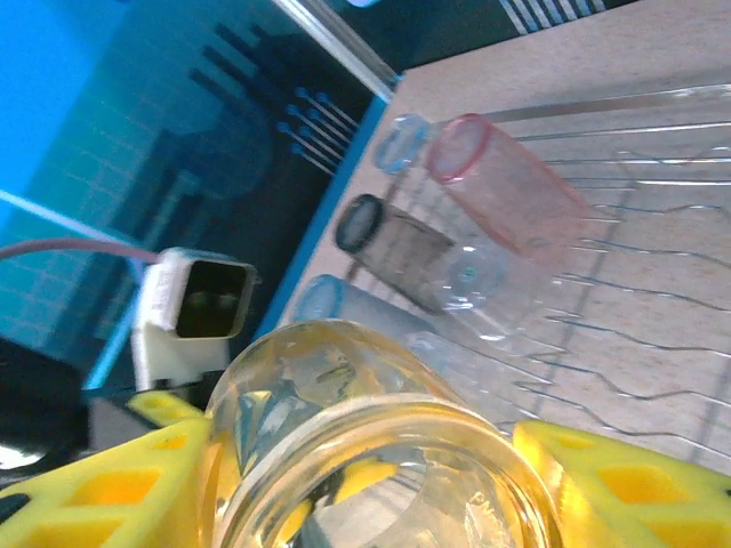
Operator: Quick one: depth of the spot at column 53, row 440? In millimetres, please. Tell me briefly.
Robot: Looks like 228 millimeters.
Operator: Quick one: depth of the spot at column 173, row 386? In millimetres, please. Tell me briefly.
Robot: Looks like 226 millimeters.
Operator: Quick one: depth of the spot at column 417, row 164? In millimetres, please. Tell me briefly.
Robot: Looks like 410 millimeters.
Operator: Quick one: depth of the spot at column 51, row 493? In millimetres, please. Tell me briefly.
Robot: Looks like 66 millimeters.
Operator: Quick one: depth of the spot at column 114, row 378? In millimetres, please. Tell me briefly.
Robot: Looks like 713 millimeters.
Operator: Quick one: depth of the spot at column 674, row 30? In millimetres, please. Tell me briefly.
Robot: Looks like 448 millimeters.
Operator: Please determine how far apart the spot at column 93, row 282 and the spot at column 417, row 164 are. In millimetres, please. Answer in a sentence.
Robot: They're about 543 millimeters apart.
